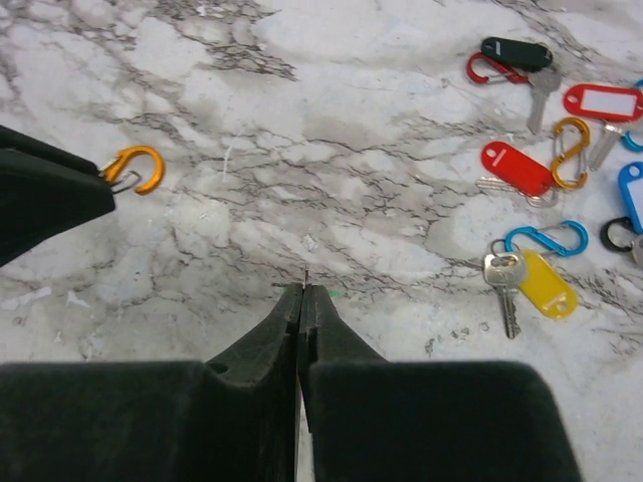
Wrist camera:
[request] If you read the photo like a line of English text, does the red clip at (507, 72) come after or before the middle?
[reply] After
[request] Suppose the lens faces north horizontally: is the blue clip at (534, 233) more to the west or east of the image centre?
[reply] East
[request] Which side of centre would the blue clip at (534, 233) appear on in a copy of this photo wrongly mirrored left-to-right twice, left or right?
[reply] Right
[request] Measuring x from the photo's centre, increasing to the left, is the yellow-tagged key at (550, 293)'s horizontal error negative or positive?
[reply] Negative
